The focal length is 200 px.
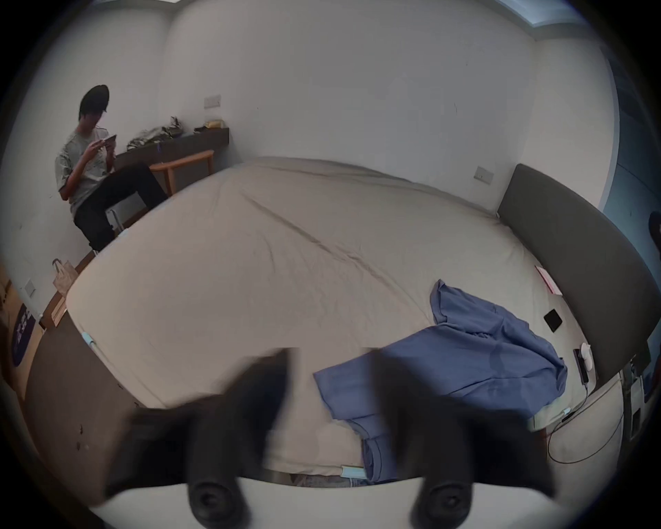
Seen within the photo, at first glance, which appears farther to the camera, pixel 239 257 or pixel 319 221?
pixel 319 221

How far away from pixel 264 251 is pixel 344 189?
0.572 metres

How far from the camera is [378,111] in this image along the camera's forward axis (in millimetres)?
988

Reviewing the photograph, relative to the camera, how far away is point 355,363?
11.11 inches

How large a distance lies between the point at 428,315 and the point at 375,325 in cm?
12.7

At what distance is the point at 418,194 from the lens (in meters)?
1.017

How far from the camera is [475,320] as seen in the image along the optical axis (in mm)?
374

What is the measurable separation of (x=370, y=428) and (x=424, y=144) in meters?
1.480

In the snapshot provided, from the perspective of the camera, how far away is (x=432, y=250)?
0.576 meters

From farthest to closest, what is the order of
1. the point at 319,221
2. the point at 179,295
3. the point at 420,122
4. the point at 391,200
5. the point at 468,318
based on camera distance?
the point at 420,122, the point at 391,200, the point at 319,221, the point at 468,318, the point at 179,295

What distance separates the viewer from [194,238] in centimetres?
46.2

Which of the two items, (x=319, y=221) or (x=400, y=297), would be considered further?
(x=319, y=221)

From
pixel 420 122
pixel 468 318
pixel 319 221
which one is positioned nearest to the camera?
pixel 468 318

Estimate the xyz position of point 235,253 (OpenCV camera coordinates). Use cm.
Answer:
(-23.1, -2.9, 44.0)

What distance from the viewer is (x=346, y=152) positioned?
3.961ft

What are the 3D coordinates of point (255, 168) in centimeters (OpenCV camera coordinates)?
(-44.6, -57.3, 100.9)

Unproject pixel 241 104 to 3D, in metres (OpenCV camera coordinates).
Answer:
(-0.666, -1.196, 1.026)

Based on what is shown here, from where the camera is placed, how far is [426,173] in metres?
1.193

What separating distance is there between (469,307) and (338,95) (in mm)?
1360

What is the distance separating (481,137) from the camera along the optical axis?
2.995 ft

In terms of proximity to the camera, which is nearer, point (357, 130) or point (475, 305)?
point (475, 305)

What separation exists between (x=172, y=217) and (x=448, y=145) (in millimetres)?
1605

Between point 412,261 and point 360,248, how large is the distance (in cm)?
14.9
